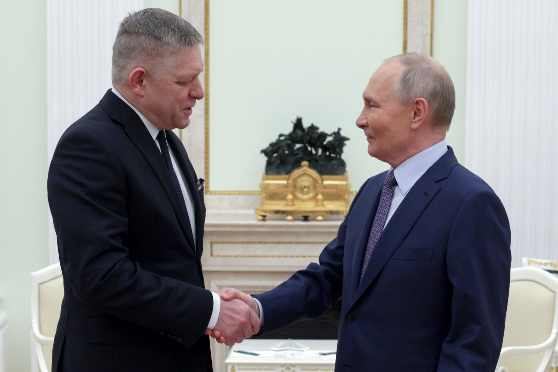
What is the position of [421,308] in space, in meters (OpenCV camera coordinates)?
(0.39, 0.33, 1.66)

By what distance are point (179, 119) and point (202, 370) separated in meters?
0.81

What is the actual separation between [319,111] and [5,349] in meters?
3.09

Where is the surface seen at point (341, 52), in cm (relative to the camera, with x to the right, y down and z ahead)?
(50, -107, 487)

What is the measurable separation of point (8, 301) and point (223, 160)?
6.67 ft

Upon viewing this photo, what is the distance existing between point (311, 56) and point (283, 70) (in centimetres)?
26

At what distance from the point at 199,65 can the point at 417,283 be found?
98cm

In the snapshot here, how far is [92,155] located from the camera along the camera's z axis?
5.66ft

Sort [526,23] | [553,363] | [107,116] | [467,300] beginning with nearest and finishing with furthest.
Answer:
[467,300] → [107,116] → [553,363] → [526,23]

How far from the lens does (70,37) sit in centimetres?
470

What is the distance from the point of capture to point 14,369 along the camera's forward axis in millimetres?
4812

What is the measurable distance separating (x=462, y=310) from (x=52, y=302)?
9.18ft

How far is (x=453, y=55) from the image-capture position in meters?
4.85

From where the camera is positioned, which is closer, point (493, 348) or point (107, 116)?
point (493, 348)

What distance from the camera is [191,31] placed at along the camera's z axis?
196cm

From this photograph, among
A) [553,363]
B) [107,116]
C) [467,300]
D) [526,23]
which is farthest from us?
[526,23]

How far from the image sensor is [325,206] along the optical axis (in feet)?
14.9

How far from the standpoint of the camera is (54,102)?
15.4 feet

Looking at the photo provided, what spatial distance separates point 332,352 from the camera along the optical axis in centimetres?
405

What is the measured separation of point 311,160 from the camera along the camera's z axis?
15.1 ft

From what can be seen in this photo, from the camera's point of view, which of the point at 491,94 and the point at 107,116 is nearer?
the point at 107,116

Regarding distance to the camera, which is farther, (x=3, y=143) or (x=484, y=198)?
(x=3, y=143)

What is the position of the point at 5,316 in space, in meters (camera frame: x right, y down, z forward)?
(-2.14, 1.02, 4.78)
